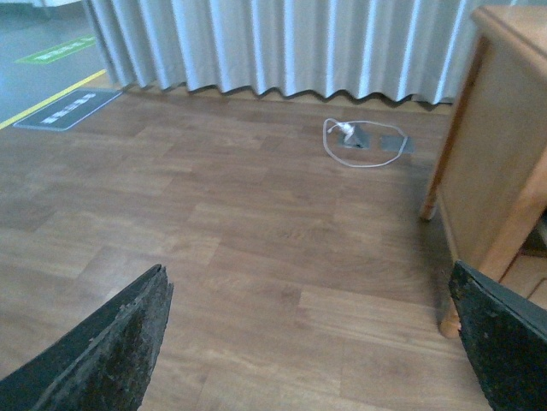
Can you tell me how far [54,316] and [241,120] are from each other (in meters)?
1.047

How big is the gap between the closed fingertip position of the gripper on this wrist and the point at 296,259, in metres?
0.785

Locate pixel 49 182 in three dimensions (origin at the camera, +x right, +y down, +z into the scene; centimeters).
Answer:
(-78.5, -9.7, 118.8)

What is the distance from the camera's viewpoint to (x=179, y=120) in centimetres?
153.6

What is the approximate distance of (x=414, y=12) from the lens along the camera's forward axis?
52.56 inches

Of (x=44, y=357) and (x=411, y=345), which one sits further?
(x=411, y=345)

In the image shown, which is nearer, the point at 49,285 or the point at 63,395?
the point at 63,395

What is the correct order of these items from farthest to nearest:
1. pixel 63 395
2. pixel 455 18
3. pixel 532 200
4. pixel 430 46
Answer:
pixel 430 46
pixel 455 18
pixel 532 200
pixel 63 395

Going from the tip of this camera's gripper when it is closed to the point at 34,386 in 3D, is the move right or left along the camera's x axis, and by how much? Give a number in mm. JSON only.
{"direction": "left", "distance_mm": 51}

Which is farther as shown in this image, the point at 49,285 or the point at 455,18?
the point at 455,18

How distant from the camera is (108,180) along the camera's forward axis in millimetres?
1184

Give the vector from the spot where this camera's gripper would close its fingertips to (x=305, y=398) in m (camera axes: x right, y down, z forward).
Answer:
(0.048, 0.319, 0.507)

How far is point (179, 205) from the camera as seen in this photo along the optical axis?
1.066m

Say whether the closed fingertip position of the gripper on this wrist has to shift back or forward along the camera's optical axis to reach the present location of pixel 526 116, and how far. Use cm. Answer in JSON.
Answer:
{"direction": "forward", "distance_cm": 34.6}

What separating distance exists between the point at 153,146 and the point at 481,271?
120.2cm

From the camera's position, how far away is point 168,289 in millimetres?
101

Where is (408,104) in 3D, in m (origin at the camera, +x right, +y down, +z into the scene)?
(0.641, -0.502, 1.605)

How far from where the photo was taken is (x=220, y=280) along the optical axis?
835 millimetres

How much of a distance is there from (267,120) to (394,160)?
586 mm

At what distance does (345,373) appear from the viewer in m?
0.640

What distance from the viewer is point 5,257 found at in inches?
36.21

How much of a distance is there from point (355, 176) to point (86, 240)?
848 millimetres

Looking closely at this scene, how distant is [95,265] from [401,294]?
76.8cm

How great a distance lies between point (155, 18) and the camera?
1.569 meters

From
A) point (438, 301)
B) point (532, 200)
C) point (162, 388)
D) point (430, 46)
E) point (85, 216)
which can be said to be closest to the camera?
point (532, 200)

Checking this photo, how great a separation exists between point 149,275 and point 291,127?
4.629 feet

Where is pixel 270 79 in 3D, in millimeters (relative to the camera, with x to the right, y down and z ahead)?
(-14, -636, 1654)
